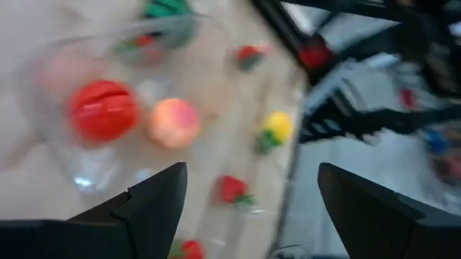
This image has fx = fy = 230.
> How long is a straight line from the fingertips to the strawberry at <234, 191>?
192 millimetres
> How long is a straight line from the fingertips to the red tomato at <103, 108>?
140 millimetres
